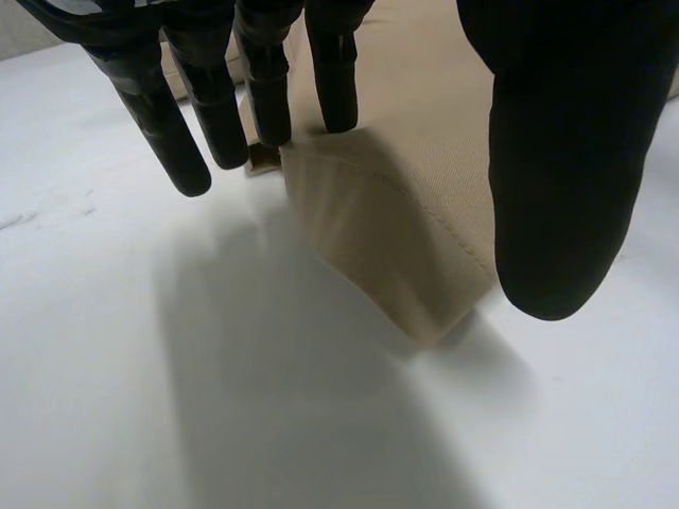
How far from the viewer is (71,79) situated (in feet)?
1.824

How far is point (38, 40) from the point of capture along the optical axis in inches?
25.24

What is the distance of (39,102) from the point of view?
516 millimetres
